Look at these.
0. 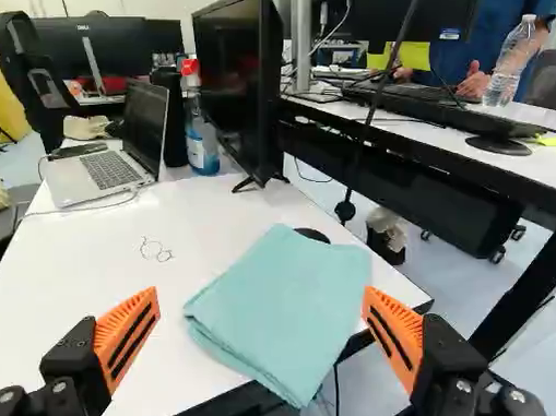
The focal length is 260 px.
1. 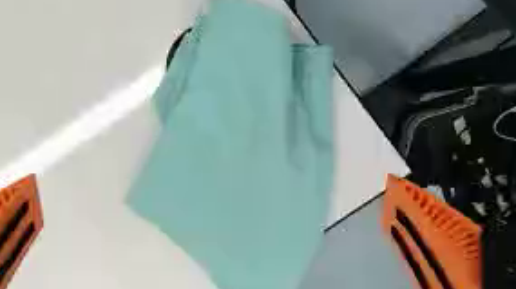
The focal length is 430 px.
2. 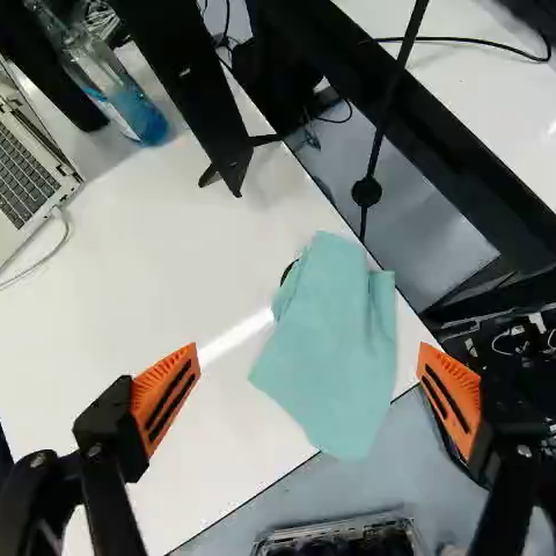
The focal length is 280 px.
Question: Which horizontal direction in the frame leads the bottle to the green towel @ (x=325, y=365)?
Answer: right

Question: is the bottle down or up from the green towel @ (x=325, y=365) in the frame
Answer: up

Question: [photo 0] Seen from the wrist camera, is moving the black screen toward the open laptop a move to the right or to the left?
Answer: left

